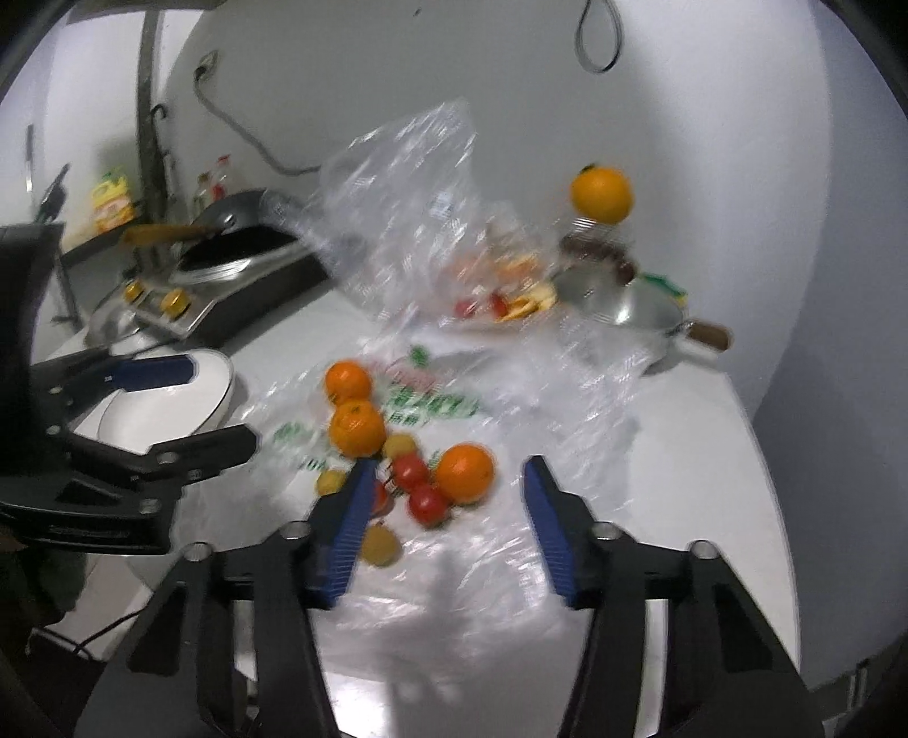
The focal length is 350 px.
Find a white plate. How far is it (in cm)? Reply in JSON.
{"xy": [200, 408], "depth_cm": 29.0}
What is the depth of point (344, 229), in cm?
38.2
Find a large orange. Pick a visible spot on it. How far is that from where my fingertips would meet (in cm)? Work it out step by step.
Where the fingertips would meet: pixel (451, 467), depth: about 12.9 cm
Large orange: pixel (465, 472), depth: about 21.0 cm
Ahead = object depth - fingertip depth = 21.0 - 12.9 = 8.1 cm
Right of the fingertips: about 0.9 cm
Down from the fingertips: about 2.6 cm
Distance = sqrt(ahead^2 + right^2 + down^2) = sqrt(8.1^2 + 0.9^2 + 2.6^2) = 8.6 cm
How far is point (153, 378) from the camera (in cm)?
15.1
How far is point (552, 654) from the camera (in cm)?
13.7
